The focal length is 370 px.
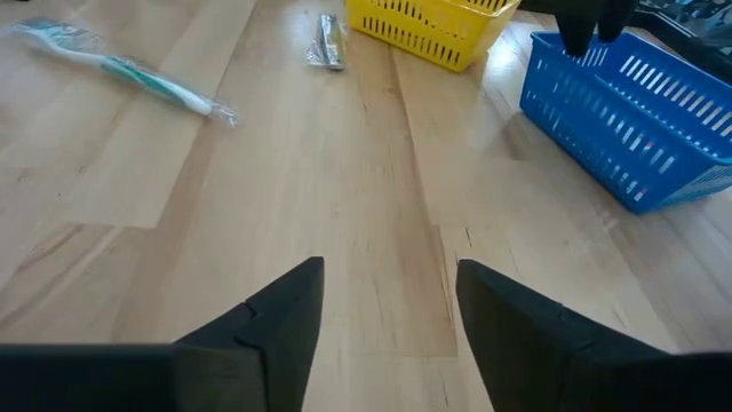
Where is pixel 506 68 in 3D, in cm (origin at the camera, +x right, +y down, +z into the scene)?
(14.0, -13.7, 36.2)

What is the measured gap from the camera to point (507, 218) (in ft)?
0.715

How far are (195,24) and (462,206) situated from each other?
286 mm

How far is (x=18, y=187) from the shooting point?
0.181 m

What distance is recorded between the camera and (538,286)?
18.7 centimetres

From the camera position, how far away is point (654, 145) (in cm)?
21.0

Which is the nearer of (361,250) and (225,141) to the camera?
(361,250)

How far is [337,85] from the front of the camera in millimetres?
292

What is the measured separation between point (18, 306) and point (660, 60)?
0.426 meters

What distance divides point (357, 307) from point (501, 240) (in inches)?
3.63

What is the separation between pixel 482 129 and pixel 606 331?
23.4 centimetres

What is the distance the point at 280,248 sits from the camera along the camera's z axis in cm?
18.0

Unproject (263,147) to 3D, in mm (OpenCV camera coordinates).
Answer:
(-61, -38, 229)

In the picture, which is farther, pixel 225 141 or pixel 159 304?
pixel 225 141

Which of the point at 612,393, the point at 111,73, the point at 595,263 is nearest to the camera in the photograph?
the point at 612,393

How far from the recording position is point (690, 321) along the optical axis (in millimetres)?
187

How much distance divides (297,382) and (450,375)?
90 millimetres

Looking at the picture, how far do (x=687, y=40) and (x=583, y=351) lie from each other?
1.979 feet

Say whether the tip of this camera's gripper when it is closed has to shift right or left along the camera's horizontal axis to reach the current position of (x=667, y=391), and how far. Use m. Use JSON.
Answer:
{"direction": "right", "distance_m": 0.024}

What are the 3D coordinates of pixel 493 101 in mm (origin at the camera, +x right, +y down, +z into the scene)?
(110, -91, 313)

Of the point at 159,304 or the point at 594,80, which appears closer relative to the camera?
the point at 159,304

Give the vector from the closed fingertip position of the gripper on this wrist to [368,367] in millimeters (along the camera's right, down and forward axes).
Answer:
(-8, 45, 39)

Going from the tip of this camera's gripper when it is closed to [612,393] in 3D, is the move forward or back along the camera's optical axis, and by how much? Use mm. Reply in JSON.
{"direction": "back", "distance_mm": 60}

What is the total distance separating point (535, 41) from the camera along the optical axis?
0.879ft

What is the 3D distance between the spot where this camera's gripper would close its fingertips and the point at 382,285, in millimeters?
67

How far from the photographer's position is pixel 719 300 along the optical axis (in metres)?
0.199

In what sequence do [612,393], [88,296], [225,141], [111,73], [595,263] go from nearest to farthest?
[612,393], [88,296], [595,263], [225,141], [111,73]
